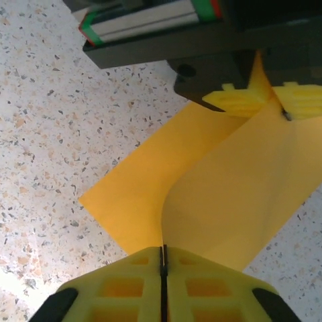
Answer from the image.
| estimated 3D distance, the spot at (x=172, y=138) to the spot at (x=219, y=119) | 3.4 cm. |
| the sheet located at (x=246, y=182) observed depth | 15.1 cm. |
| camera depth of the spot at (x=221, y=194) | 15.1 cm. |
